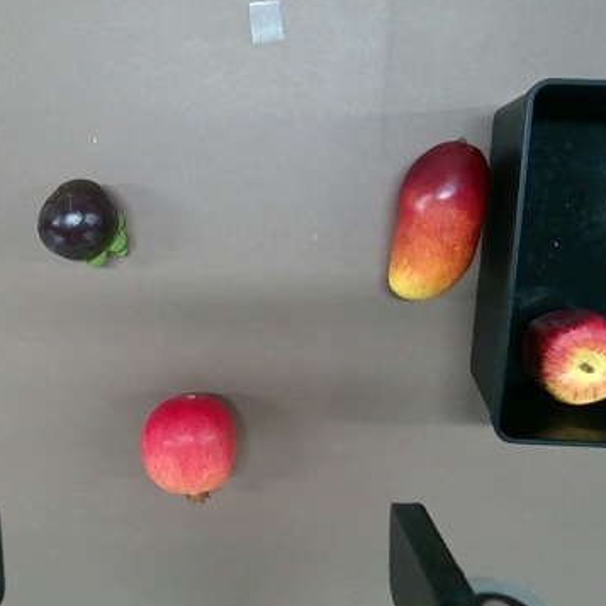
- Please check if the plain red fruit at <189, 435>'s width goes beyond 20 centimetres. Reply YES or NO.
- NO
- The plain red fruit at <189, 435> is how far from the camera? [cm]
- 49.8 centimetres
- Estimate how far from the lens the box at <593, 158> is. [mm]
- 501 millimetres
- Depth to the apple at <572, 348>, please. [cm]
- 46.7 centimetres
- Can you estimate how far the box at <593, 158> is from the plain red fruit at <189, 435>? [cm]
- 37.4 centimetres
